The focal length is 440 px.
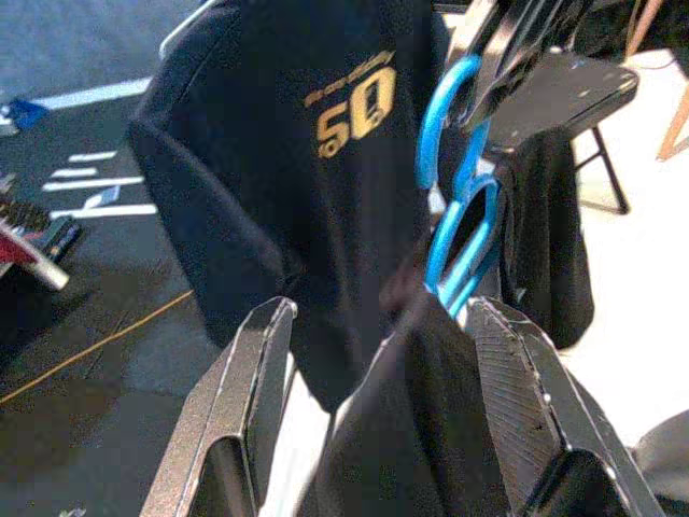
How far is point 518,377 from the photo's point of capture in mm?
81

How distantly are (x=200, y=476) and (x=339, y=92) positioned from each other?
0.472 metres

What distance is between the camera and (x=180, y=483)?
0.061 metres

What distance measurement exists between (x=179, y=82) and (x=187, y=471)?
1.129ft

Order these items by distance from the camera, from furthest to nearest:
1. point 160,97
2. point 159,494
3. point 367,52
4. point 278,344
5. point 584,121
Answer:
point 584,121 → point 367,52 → point 160,97 → point 278,344 → point 159,494

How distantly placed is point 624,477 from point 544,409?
0.014m

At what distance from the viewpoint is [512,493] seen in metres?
0.080

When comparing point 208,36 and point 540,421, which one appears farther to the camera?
point 208,36

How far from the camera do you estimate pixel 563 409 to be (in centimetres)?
7.0

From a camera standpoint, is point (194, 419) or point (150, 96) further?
point (150, 96)

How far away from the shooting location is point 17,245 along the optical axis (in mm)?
1127

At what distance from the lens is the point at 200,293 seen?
0.422 meters

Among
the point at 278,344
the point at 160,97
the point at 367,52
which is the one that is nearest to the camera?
the point at 278,344

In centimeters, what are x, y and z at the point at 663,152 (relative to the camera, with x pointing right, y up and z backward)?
(93.5, 31.0, -127.2)

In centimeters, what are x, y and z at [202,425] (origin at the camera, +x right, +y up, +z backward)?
(-2.3, -2.7, -6.8)

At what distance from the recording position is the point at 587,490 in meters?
0.065

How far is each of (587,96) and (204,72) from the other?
898 millimetres

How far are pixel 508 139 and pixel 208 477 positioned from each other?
0.970 metres

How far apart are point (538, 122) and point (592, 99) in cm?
12.6

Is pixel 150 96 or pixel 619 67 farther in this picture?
pixel 619 67

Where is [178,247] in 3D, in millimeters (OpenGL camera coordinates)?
(-151, 9, -389)

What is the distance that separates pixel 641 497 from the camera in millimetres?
61

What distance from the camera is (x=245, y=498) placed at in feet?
0.230
